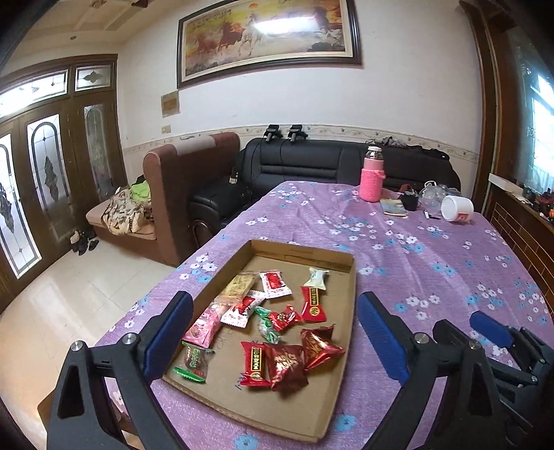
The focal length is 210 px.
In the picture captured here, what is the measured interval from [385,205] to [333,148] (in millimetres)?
1050

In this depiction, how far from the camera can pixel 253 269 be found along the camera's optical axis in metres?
0.393

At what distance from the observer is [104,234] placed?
189.0 centimetres

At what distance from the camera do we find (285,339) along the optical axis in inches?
10.17

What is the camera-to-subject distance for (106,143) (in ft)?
7.019

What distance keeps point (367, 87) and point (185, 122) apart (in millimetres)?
1893

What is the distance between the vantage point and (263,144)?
168.4cm

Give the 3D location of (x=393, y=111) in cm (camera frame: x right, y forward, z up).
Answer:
(98.5, 136.2, 100.7)

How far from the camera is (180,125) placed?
6.724 feet

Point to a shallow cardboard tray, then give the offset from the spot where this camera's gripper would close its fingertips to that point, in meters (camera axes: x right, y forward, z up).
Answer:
(341, 258), offset (0.119, 0.239, -0.011)

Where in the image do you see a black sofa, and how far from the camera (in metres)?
[312,166], 1.583 metres

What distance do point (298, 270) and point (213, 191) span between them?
1.255 metres

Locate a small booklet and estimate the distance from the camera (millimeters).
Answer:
(395, 208), 608 millimeters

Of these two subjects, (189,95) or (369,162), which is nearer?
(369,162)

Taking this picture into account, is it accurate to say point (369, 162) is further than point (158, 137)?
No

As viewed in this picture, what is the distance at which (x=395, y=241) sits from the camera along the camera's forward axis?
1.468 ft

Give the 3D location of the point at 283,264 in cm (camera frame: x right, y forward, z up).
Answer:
(1.5, 40.2, -6.0)

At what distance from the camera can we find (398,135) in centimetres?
144.2

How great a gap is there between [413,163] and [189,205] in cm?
171.3

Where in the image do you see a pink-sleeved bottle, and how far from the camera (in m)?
[372,180], 0.638 m

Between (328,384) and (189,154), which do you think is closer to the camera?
(328,384)
